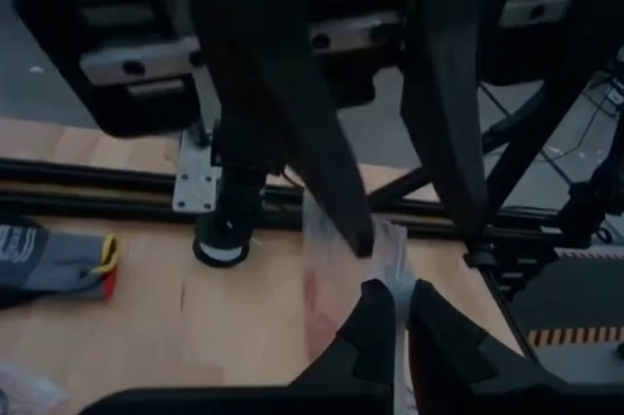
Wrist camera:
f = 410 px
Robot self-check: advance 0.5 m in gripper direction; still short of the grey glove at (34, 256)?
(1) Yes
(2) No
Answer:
(2)
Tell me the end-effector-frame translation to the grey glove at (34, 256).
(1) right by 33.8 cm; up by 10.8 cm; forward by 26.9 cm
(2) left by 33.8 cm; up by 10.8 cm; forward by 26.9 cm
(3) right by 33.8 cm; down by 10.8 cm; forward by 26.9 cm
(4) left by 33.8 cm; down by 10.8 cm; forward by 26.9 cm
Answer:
(4)
